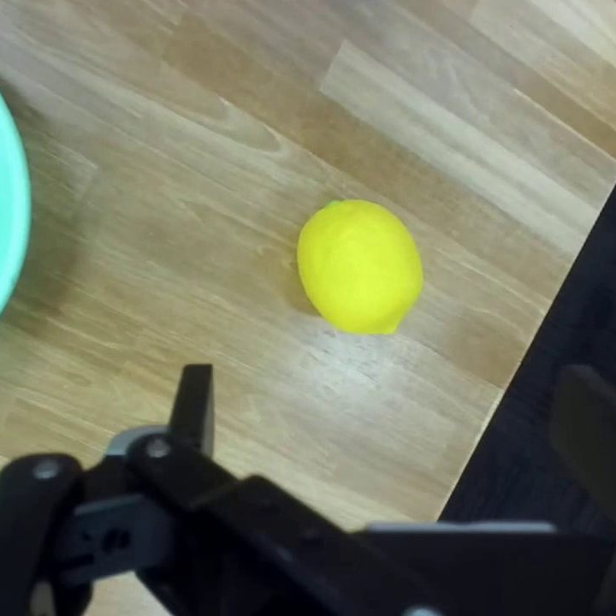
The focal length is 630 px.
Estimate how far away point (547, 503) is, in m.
1.247
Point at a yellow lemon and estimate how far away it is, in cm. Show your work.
Pixel: (360, 268)
Edges: (359, 200), (359, 333)
Span in the image = 333 - 200 = 133 px
Physical span ≈ 5.6 cm
Distance from the camera = focal length · physical span / span in the image = 630 · 5.6 / 133 = 26.5 cm
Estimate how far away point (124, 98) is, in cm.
27.7
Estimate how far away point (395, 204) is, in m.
0.308
